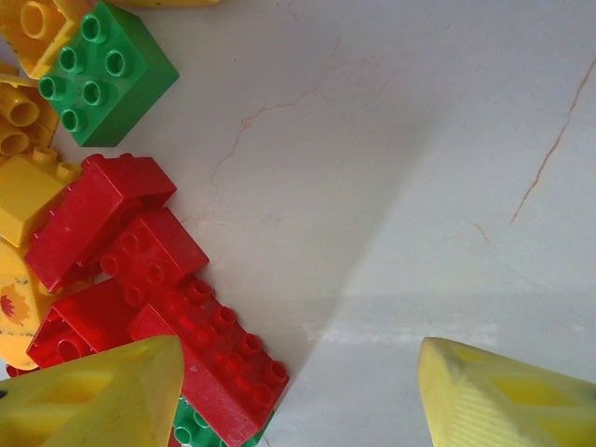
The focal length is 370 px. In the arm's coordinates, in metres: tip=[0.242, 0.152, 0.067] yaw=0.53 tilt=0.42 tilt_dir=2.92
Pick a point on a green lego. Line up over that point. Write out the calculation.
Green lego: at (113, 72)
Where the gripper would land: (343, 284)
Offset right in the picture ~ -0.082 m
Offset up in the picture ~ 0.081 m
Picture right, in the arm's axes = (cos(yaw), sin(yaw)) = (cos(0.53), sin(0.53)) = (0.863, 0.506)
Picture up, in the arm's axes = (-sin(yaw), cos(yaw)) = (-0.506, 0.863)
Move = offset right * picture right + offset up * picture up = -0.082 * (0.863, 0.506) + 0.081 * (-0.506, 0.863) = (-0.112, 0.028) m
New position = tip + move = (0.242, 0.152) + (-0.112, 0.028) = (0.130, 0.180) m
Distance to move = sqrt((-0.112)**2 + 0.028**2) = 0.115 m
Lined up before the move (within 0.02 m)? 0.115 >= 0.02, so no
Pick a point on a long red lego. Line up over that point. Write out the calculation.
Long red lego: at (123, 186)
Where the gripper would land: (343, 284)
Offset right in the picture ~ -0.078 m
Offset up in the picture ~ 0.039 m
Picture right, in the arm's axes = (cos(yaw), sin(yaw)) = (cos(0.53), sin(0.53)) = (0.863, 0.506)
Picture up, in the arm's axes = (-sin(yaw), cos(yaw)) = (-0.506, 0.863)
Move = offset right * picture right + offset up * picture up = -0.078 * (0.863, 0.506) + 0.039 * (-0.506, 0.863) = (-0.087, -0.006) m
New position = tip + move = (0.242, 0.152) + (-0.087, -0.006) = (0.155, 0.146) m
Distance to move = sqrt((-0.087)**2 + (-0.006)**2) = 0.087 m
Lined up before the move (within 0.02 m)? 0.087 >= 0.02, so no
